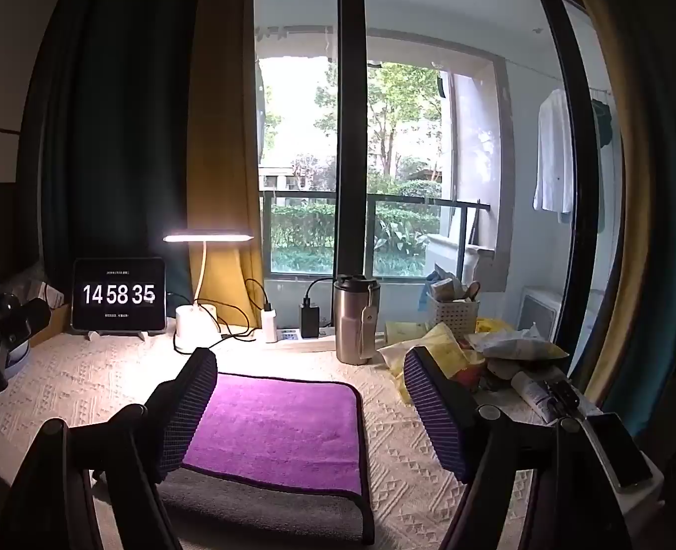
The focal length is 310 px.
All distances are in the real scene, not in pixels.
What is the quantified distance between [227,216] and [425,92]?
89.01 inches

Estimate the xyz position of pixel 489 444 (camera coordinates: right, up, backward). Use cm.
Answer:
(4.4, -4.7, -6.9)

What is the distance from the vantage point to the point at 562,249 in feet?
6.554

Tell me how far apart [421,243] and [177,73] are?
91.22 inches

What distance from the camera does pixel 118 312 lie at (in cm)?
57.5

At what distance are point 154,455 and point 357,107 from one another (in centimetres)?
79.7

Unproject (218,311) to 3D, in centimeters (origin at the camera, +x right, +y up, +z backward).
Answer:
(-27.3, -8.4, -66.1)

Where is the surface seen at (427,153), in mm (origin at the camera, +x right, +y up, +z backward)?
(772, 1004, -2358)

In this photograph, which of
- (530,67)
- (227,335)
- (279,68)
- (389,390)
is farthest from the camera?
(530,67)

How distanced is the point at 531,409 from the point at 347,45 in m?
0.912

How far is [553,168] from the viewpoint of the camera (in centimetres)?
146.3

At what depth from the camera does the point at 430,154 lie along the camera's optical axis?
7.735ft

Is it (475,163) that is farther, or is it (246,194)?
(475,163)

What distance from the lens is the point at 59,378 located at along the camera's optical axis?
1.170 feet

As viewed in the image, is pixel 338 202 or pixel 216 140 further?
pixel 338 202

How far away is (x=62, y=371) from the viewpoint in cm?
37.7

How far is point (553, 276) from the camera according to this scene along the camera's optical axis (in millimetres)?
2115

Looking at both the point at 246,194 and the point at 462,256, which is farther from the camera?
the point at 462,256

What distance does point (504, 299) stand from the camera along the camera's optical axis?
225.8 cm

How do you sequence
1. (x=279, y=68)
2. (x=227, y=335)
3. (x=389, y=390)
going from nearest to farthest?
1. (x=389, y=390)
2. (x=227, y=335)
3. (x=279, y=68)

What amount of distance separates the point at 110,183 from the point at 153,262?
240mm

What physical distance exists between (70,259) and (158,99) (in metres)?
0.505

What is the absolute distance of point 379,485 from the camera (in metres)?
0.287
